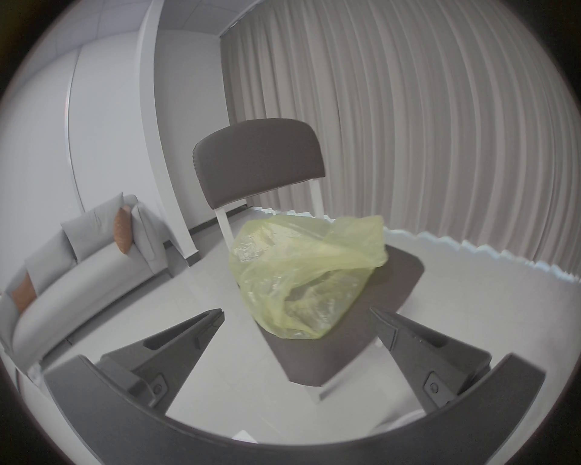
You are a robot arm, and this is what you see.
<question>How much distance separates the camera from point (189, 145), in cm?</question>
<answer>Maybe 160.1 cm.</answer>
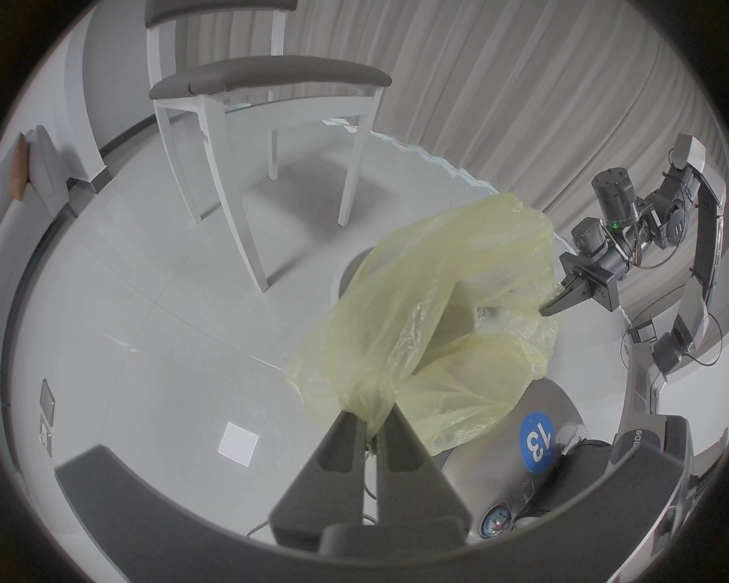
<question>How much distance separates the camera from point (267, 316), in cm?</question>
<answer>Maybe 44.0 cm.</answer>
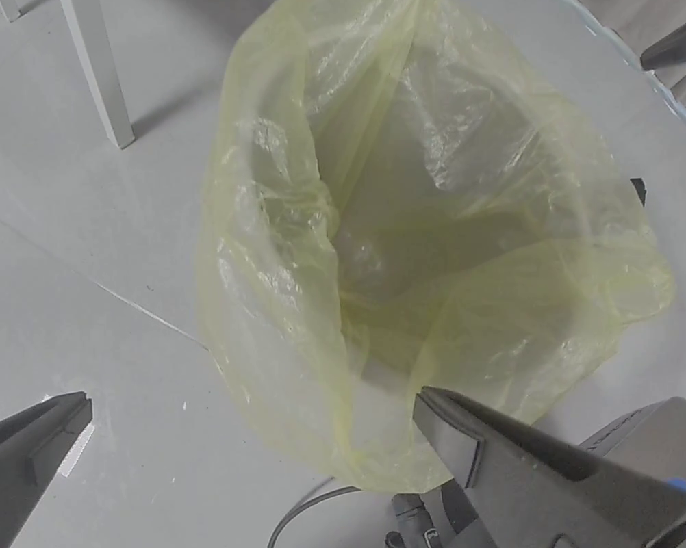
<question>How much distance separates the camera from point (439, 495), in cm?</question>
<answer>Maybe 39.2 cm.</answer>
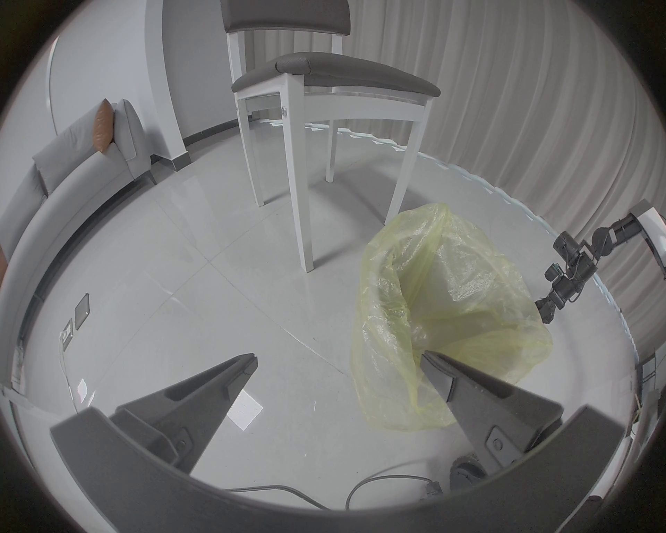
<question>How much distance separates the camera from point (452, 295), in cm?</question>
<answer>Maybe 23.7 cm.</answer>
